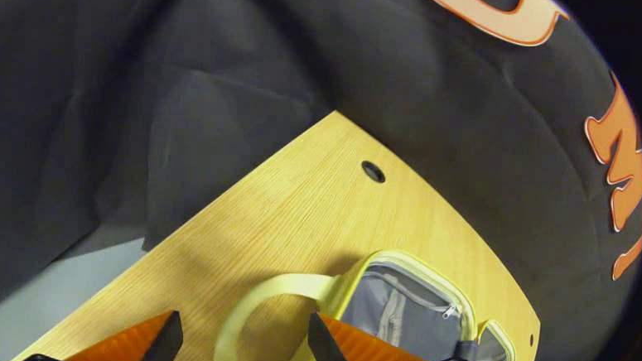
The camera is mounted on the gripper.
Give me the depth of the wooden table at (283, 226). 29.3 centimeters
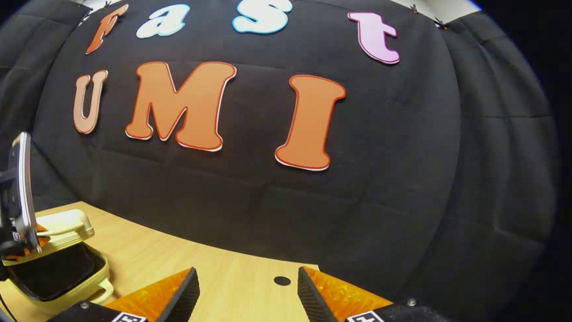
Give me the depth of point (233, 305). 36.9 centimeters
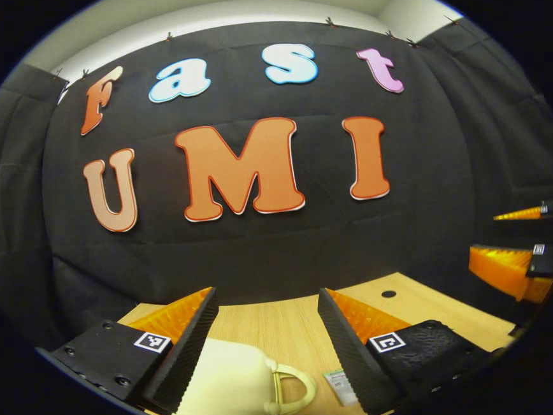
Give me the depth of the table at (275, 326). 55.6 centimeters
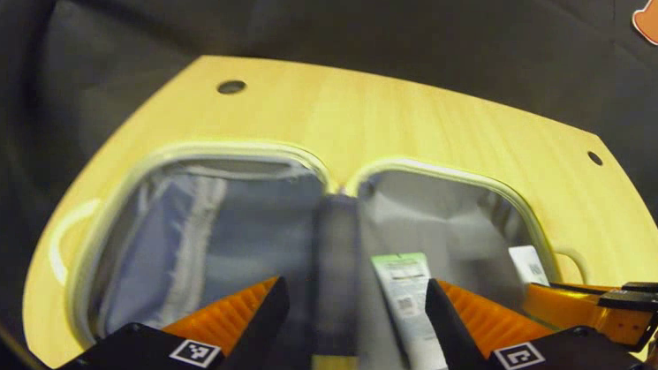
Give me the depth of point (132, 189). 23.0 centimeters
